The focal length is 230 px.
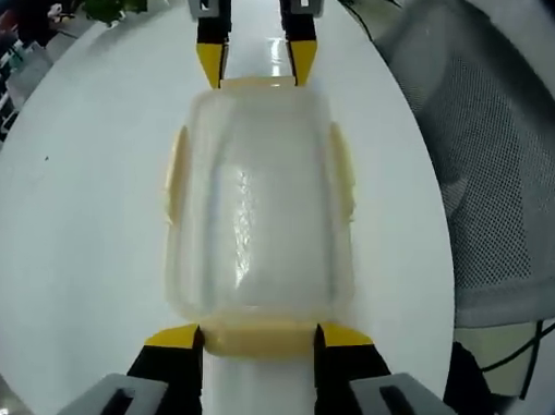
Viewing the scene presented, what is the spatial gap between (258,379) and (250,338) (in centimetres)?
8.3

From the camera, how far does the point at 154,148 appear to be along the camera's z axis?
237 mm

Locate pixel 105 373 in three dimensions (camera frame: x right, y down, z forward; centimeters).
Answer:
(-18.4, 17.6, 14.6)

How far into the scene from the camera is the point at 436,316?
6.18 inches

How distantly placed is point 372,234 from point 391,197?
4.3 centimetres

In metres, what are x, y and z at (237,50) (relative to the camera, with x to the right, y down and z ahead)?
(-0.061, -0.250, 0.303)

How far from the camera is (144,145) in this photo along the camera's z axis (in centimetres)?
24.1

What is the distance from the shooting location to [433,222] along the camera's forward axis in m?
0.189

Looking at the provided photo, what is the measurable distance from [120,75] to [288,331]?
1.642 feet

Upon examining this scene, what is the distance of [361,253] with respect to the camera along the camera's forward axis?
184 millimetres

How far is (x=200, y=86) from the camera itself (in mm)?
271

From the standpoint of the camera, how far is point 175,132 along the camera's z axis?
243 mm

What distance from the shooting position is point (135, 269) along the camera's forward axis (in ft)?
0.616

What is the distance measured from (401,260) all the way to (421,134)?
155 millimetres

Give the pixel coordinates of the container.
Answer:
(256, 209)

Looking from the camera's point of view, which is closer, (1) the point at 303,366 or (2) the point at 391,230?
(1) the point at 303,366

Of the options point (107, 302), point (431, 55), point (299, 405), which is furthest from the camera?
point (431, 55)

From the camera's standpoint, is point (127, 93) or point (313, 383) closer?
point (313, 383)
